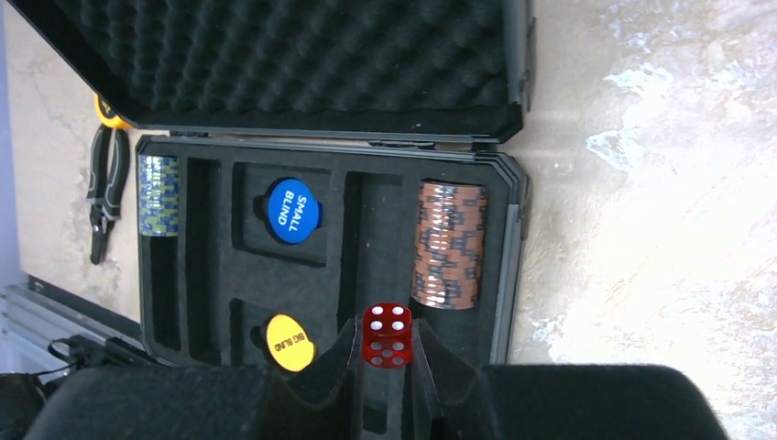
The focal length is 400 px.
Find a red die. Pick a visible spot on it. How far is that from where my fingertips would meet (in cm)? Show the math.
Where the fingertips would meet: pixel (389, 323), depth: about 14.6 cm
Red die: pixel (387, 336), depth: about 12.6 cm
Forward = object depth - fingertip depth = 12.6 - 14.6 = -2.0 cm
Right of the fingertips: about 0.0 cm
Down from the fingertips: about -0.1 cm
Total distance = sqrt(forward^2 + right^2 + down^2) = sqrt((-2.0)^2 + 0.0^2 + (-0.1)^2) = 2.0 cm
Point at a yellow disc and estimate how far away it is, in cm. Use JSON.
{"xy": [292, 348], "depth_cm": 31.7}
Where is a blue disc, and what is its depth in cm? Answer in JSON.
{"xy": [292, 205], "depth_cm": 30.0}
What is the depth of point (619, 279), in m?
0.24
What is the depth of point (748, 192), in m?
0.21
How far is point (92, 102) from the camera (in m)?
0.46
